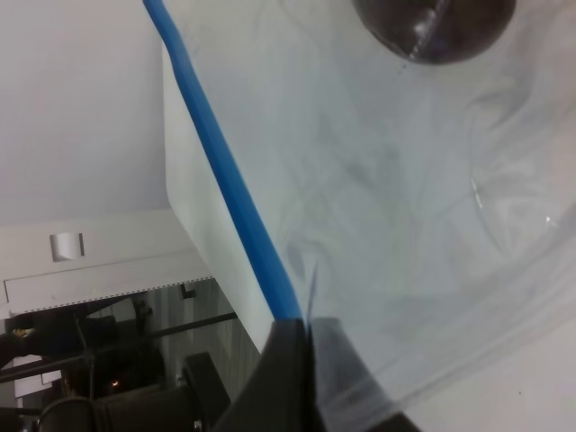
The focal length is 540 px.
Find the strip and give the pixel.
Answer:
(221, 171)

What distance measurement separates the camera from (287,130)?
0.42 m

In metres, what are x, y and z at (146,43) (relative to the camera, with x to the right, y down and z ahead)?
(-0.173, -0.218, 0.678)

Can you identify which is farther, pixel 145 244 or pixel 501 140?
pixel 145 244

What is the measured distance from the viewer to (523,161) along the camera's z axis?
0.786 feet

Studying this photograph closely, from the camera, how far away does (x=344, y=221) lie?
14.49 inches

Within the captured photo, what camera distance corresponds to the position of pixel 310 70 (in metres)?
0.38

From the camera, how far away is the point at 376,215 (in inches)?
13.29

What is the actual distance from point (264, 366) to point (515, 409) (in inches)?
7.58

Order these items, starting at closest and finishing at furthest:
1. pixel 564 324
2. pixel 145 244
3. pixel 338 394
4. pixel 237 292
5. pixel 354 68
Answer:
pixel 338 394
pixel 564 324
pixel 354 68
pixel 237 292
pixel 145 244

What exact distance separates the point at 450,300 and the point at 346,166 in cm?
11.6

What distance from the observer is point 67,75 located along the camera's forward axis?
664 mm

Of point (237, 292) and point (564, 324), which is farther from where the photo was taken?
point (237, 292)

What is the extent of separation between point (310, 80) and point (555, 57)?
194 millimetres

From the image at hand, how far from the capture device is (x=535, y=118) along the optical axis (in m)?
0.23

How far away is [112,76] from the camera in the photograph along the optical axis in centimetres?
68.6

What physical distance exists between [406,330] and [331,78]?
169 millimetres

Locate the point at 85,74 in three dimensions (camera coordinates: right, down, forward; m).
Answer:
(-0.245, -0.178, 0.672)
